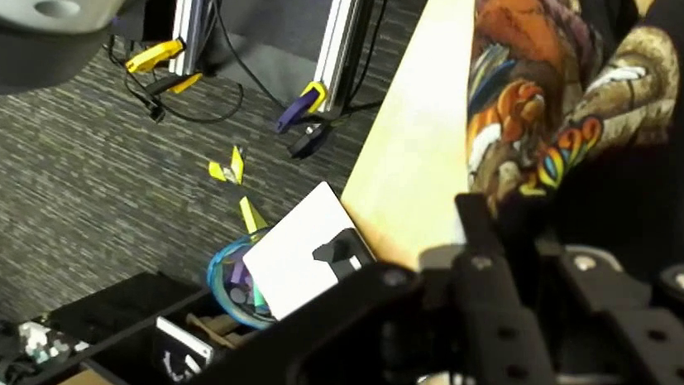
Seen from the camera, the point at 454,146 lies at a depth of 0.77m.
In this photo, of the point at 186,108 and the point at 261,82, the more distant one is the point at 186,108.
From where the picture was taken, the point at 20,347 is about 1.95m away.
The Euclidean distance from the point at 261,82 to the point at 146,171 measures 1.38m.
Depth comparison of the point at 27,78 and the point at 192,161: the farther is the point at 192,161.
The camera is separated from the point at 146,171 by 2.14m.
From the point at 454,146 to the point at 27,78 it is 0.51m.
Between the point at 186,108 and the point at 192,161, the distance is 0.17m.
